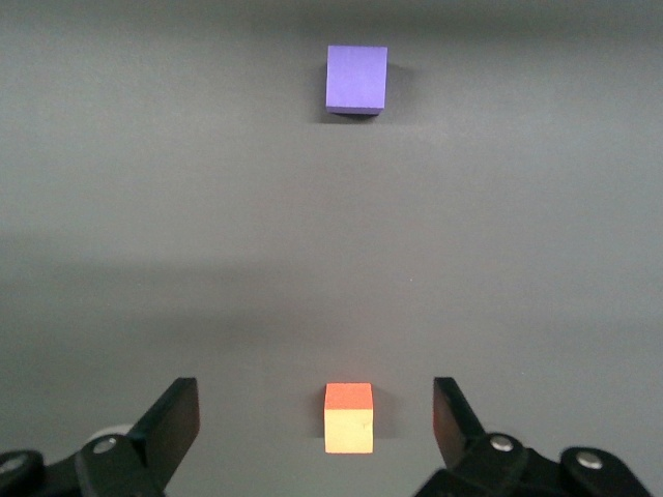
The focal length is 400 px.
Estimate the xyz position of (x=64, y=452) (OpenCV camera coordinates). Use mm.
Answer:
(-399, 301, 588)

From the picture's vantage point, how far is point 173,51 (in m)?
0.470

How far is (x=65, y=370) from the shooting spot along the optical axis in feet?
1.836

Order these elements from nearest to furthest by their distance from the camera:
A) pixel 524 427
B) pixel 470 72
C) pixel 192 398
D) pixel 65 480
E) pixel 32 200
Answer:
pixel 65 480
pixel 192 398
pixel 470 72
pixel 32 200
pixel 524 427

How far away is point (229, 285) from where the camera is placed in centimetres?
52.8

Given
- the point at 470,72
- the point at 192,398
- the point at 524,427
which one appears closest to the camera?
the point at 192,398

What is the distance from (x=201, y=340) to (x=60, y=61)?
1.262 ft

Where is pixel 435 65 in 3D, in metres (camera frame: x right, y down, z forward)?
(0.119, -0.216, 0.466)

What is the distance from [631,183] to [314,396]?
491mm

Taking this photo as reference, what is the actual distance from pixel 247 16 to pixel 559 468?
51.1 centimetres

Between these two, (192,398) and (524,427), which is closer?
(192,398)

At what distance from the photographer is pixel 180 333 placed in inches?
21.41

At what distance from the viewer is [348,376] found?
550 mm

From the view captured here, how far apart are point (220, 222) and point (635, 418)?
24.71 inches

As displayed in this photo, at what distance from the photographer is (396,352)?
541 mm

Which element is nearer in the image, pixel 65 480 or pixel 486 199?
pixel 65 480

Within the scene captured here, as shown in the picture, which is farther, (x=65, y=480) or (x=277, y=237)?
(x=277, y=237)

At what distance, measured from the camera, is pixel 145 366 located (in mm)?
555

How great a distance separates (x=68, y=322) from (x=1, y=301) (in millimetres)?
94

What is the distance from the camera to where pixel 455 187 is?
495 mm

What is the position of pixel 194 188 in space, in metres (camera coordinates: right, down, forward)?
(-0.176, -0.077, 0.503)

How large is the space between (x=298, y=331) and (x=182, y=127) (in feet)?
0.977

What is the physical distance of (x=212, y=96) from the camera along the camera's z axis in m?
0.479
